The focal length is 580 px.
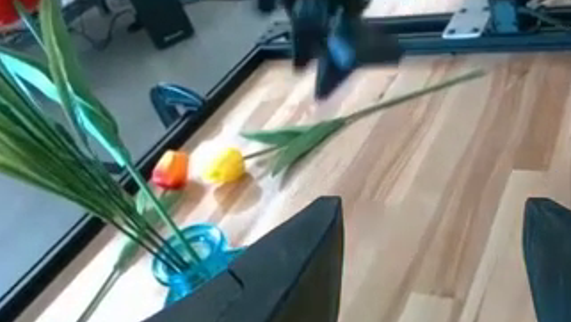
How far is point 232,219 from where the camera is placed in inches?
23.30

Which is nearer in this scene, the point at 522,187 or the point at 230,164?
the point at 522,187

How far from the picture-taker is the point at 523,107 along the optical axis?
1.824 ft

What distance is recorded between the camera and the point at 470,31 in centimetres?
67.1

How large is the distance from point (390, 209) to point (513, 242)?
11.9 centimetres

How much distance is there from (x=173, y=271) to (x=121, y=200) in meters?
0.062

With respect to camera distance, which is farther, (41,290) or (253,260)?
(41,290)

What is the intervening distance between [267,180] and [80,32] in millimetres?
3902

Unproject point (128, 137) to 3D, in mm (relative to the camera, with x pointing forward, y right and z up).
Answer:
(2874, -716, 114)

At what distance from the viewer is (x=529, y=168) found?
19.21 inches

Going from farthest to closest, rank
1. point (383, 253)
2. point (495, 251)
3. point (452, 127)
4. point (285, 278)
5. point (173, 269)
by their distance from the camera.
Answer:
1. point (452, 127)
2. point (383, 253)
3. point (495, 251)
4. point (173, 269)
5. point (285, 278)

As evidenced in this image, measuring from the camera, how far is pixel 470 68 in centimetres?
64.8

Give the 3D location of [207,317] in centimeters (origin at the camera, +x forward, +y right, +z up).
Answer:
(6.6, -0.8, -1.7)

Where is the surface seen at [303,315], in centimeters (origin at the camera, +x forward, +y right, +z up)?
(7.5, 0.3, -2.0)

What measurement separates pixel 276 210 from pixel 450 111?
21.1 centimetres

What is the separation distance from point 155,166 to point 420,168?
33.1 cm

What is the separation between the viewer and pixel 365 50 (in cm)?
45.6

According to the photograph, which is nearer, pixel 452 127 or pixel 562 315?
pixel 562 315

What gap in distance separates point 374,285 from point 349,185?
13.2 cm

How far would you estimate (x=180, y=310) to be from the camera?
0.069m

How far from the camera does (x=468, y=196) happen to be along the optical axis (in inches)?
19.30

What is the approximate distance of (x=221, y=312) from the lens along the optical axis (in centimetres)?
6.7

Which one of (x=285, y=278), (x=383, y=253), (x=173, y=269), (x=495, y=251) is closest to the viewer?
(x=285, y=278)
